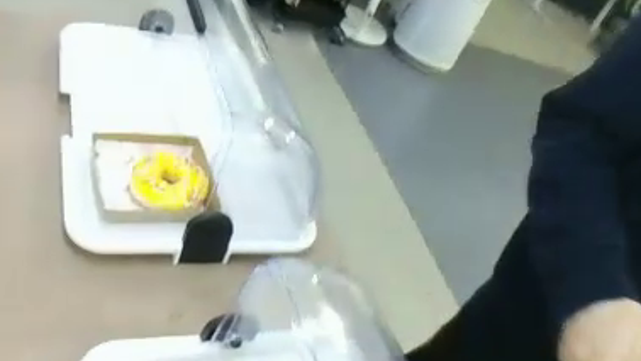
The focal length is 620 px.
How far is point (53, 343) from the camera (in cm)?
56.4
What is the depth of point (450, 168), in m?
2.77
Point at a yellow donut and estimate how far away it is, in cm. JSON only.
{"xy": [168, 182], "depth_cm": 72.1}
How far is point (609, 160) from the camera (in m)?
0.50
